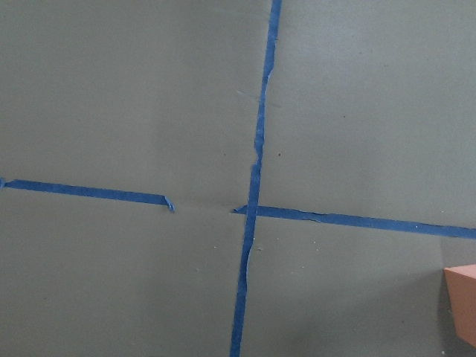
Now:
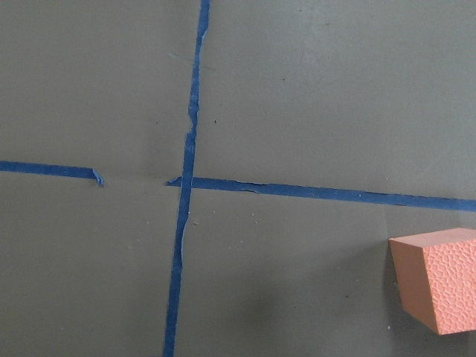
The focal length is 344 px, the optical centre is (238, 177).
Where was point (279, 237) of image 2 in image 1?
[339, 264]
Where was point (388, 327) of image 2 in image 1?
[442, 352]
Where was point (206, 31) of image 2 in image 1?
[271, 71]
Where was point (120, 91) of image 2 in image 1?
[190, 125]
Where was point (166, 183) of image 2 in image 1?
[233, 210]
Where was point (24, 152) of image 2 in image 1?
[101, 178]
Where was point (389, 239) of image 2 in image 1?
[444, 269]
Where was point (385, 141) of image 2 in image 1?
[440, 177]
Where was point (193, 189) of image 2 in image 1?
[257, 216]
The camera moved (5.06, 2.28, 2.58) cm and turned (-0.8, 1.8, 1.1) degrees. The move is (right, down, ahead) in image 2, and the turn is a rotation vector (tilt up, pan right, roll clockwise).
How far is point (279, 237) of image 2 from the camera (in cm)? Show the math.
Same point in image 1: (339, 264)
Lens distortion: small
Without the rotation = (339, 264) rotated by (0.8, -1.8, -1.1) degrees = (329, 256)
Parallax in x = 329 - 279 = 50 px
Pixels from centre = 329 - 238 = 91 px
Depth = (focal length · move right - pixels from centre · move ahead) / parallax = (344 · 5.06 - 91 · 2.58) / 50 = (1740.64 - 234.78) / 50 = 1505.86 / 50 = 30.1 cm
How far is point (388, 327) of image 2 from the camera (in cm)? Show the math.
Same point in image 1: (442, 352)
Lens distortion: small
Without the rotation = (442, 352) rotated by (0.8, -1.8, -1.1) degrees = (430, 339)
Parallax in x = 430 - 388 = 42 px
Pixels from centre = 430 - 238 = 192 px
Depth = (focal length · move right - pixels from centre · move ahead) / parallax = (344 · 5.06 - 192 · 2.58) / 42 = (1740.64 - 495.36) / 42 = 1245.28 / 42 = 29.6 cm
